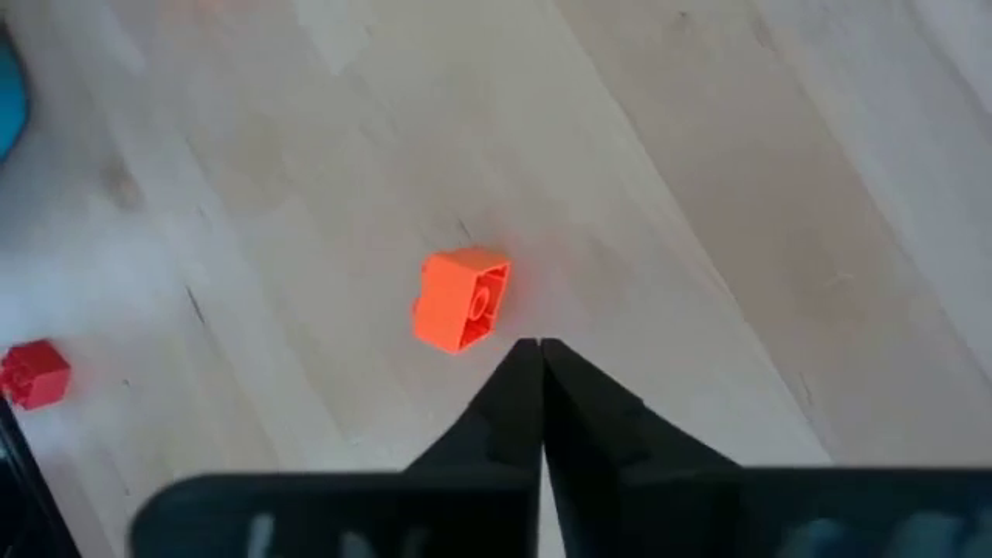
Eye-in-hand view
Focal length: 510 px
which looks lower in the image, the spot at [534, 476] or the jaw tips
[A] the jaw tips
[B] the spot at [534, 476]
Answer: B
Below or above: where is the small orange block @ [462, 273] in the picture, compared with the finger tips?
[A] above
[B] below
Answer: A
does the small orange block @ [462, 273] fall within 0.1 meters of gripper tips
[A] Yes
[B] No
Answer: A
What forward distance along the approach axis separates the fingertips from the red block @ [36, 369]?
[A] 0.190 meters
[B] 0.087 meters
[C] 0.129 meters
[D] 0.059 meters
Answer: A
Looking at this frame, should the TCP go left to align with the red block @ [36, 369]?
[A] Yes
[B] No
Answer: A
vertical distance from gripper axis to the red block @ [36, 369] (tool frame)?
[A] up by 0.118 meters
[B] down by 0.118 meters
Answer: B
